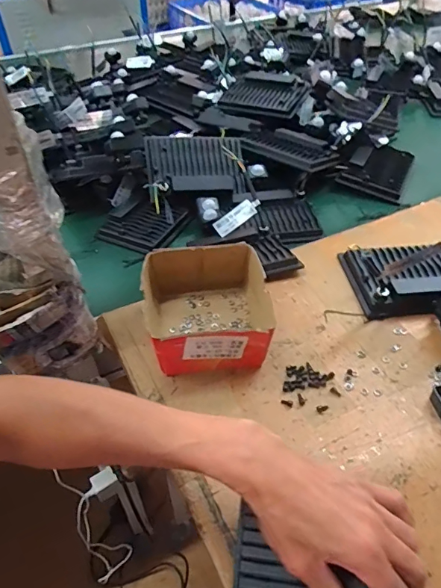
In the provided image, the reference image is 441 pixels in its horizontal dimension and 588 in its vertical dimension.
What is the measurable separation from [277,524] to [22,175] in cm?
35.8

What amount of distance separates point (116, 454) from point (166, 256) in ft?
0.90

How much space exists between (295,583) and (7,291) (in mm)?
408

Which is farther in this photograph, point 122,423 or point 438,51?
point 438,51

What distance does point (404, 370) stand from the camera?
546 mm

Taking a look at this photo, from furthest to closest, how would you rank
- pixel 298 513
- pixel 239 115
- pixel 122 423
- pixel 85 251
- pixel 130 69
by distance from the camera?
pixel 130 69, pixel 239 115, pixel 85 251, pixel 122 423, pixel 298 513

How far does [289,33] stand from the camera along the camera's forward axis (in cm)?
158.8

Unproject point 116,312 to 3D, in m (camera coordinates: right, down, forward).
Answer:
(-0.146, 0.026, 0.612)

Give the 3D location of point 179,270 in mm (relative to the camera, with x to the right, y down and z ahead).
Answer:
(-53, -30, 566)

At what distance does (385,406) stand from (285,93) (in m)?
0.80

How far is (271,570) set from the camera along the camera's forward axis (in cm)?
35.5

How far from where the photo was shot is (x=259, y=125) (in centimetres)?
98.1

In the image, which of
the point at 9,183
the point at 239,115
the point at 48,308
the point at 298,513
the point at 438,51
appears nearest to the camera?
the point at 298,513

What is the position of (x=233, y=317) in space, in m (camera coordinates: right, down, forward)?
(0.016, 0.032, 0.588)

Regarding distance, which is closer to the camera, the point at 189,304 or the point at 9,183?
the point at 9,183

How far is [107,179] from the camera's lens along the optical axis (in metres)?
0.82

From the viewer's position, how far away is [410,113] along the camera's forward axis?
1234mm

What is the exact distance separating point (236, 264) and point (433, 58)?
1.30m

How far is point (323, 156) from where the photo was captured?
878mm

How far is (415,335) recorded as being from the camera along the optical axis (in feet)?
1.92

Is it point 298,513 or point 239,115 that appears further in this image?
point 239,115

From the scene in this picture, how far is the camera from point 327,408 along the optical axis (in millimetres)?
503

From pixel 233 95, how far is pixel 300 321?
691 mm
